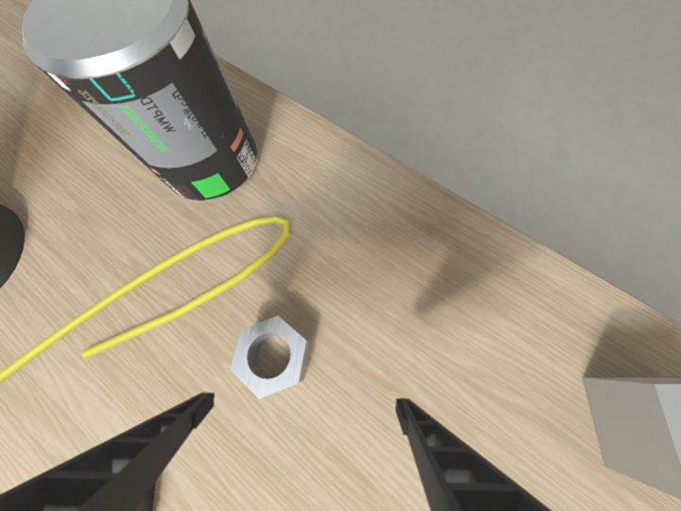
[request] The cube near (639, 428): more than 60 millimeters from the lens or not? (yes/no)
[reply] Yes.
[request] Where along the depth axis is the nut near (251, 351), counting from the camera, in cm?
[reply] Roughly 17.0 centimeters.
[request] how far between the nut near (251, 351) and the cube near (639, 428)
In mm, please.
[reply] Roughly 196 millimeters.
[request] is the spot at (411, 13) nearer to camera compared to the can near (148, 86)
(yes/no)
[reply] No.
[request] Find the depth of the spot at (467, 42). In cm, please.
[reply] Roughly 148.3 centimeters.
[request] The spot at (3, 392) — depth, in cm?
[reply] Roughly 18.3 centimeters.
